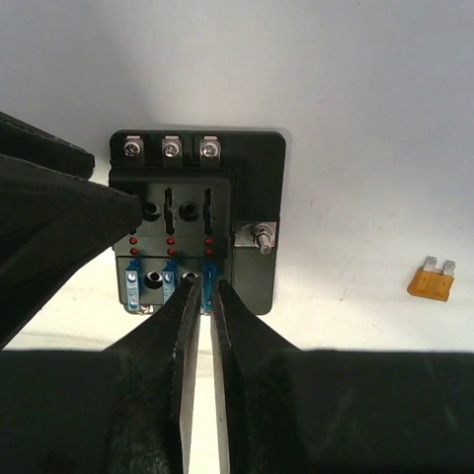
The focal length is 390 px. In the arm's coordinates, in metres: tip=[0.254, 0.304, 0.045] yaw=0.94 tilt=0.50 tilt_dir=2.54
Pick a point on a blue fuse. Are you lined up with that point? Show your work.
Blue fuse: pixel (133, 295)
Spot straight below the gripper: (199, 271)
Gap right in the image ~ -0.028 m
Gap up in the image ~ -0.012 m
Image right, in the arm's axes = (cos(yaw), sin(yaw)) = (cos(0.94), sin(0.94)) = (0.590, 0.808)
Image up, in the arm's axes = (-sin(yaw), cos(yaw)) = (-0.808, 0.590)
Move = gap right * image right + gap up * image up = -0.028 * (0.590, 0.808) + (-0.012) * (-0.808, 0.590) = (-0.007, -0.030) m
Goal = tip + move = (0.254, 0.304) + (-0.007, -0.030) = (0.247, 0.274) m
Distance to move = sqrt((-0.007)**2 + (-0.030)**2) = 0.031 m
Lined up (within 0.02 m)? 0.031 >= 0.02, so no
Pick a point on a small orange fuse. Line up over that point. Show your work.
Small orange fuse: pixel (432, 283)
Spot straight below the gripper: (199, 271)
Gap right in the image ~ 0.108 m
Gap up in the image ~ -0.016 m
Image right, in the arm's axes = (cos(yaw), sin(yaw)) = (cos(0.94), sin(0.94)) = (0.590, 0.808)
Image up, in the arm's axes = (-sin(yaw), cos(yaw)) = (-0.808, 0.590)
Move = gap right * image right + gap up * image up = 0.108 * (0.590, 0.808) + (-0.016) * (-0.808, 0.590) = (0.077, 0.078) m
Goal = tip + move = (0.254, 0.304) + (0.077, 0.078) = (0.331, 0.382) m
Distance to move = sqrt(0.077**2 + 0.078**2) = 0.110 m
Lined up before the move (within 0.02 m)? 0.110 >= 0.02, so no
